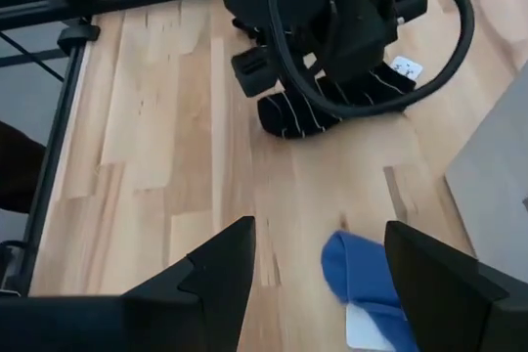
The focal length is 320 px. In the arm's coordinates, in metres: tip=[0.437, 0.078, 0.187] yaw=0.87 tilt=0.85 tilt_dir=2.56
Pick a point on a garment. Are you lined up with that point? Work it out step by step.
Garment: pixel (355, 267)
Spot straight below the gripper: (333, 299)
Gap right in the picture ~ 0.020 m
Gap up in the picture ~ 0.022 m
Picture right, in the arm's axes = (cos(yaw), sin(yaw)) = (cos(0.87), sin(0.87)) = (0.645, 0.764)
Picture up, in the arm's axes = (-sin(yaw), cos(yaw)) = (-0.764, 0.645)
Move = gap right * picture right + gap up * picture up = 0.020 * (0.645, 0.764) + 0.022 * (-0.764, 0.645) = (-0.004, 0.029) m
Target = tip + move = (0.437, 0.078) + (-0.004, 0.029) = (0.433, 0.107) m
Distance to move = sqrt((-0.004)**2 + 0.029**2) = 0.029 m
Lined up (within 0.02 m)? 0.029 >= 0.02, so no
